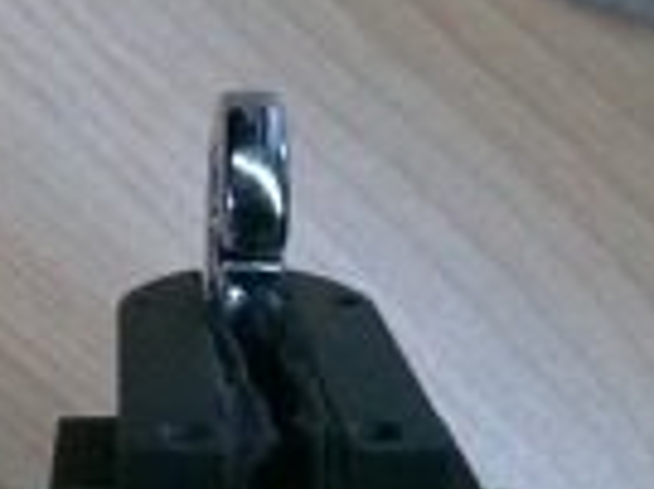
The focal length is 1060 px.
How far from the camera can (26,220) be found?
0.588 feet

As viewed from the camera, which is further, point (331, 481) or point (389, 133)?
point (389, 133)

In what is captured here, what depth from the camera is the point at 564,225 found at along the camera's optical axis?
0.663 feet

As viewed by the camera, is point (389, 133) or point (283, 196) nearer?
point (283, 196)

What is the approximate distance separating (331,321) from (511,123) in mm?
113

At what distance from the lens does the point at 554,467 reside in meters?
0.190

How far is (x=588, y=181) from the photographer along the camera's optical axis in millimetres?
205

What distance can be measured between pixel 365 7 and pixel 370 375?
0.127 meters

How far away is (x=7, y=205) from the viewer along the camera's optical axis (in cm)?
17.9

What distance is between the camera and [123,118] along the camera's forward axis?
188 mm

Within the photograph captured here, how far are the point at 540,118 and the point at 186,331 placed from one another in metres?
0.121

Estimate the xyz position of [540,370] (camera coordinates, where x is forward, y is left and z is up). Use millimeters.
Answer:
(194, -37, -23)

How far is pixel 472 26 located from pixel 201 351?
13.0 cm

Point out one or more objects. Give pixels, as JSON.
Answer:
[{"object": "small shiny silver ring", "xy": [249, 186]}]

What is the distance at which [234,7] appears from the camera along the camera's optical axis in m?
0.198

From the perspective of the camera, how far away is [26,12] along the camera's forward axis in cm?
18.9

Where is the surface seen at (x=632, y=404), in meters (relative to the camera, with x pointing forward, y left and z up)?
(0.196, -0.053, -0.029)
